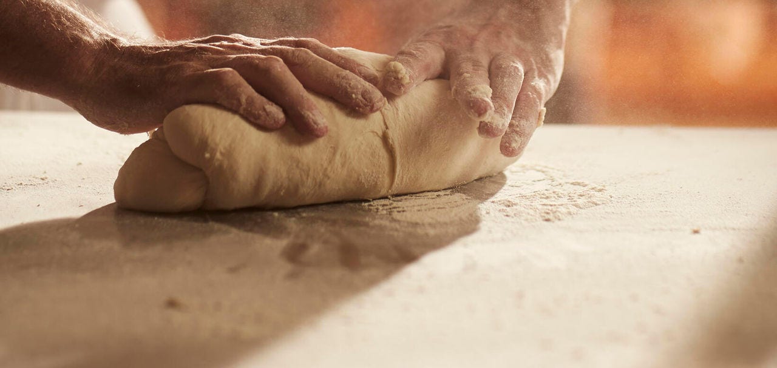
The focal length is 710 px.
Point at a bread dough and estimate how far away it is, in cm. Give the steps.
Position in the image: (307, 163)
Opposite edges: (121, 173), (496, 139)
Apparent span = √((496 - 121)² + (173 - 139)²) = 377 px
True span ≈ 25.0 cm
Distance from the camera = focal length · true span / apparent span = 710 · 25.0 / 377 = 47.1 cm
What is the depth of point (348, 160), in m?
0.482
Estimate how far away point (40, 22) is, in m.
0.497
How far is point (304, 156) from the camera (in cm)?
46.4
